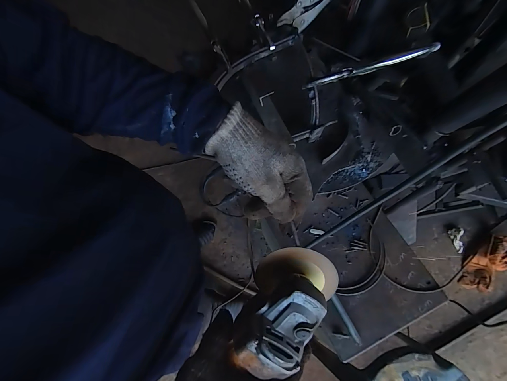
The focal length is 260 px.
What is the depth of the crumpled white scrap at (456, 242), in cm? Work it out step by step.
Endpoints: (449, 229), (461, 253)
Actual span ≈ 12.7 cm
Apparent span = √((461 − 449)² + (253 − 229)²) = 27 px
Depth = focal length × actual span / apparent span = 260 × 12.7 / 27 = 122.3 cm
